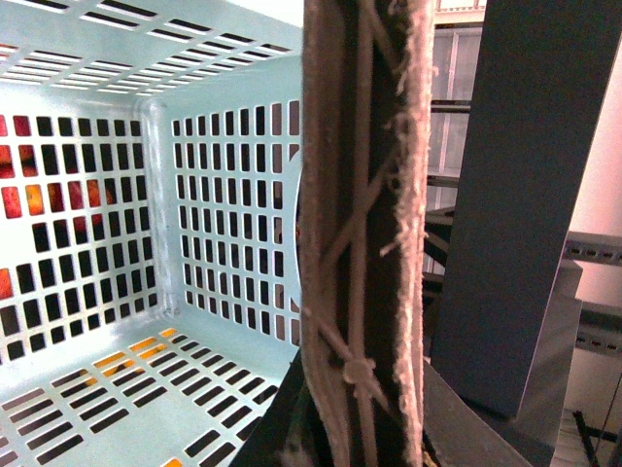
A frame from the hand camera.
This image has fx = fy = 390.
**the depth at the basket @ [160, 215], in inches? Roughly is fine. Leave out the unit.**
15

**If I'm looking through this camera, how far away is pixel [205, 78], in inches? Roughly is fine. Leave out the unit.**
11

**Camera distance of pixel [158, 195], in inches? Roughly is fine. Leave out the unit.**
14

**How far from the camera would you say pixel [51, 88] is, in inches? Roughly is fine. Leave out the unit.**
11

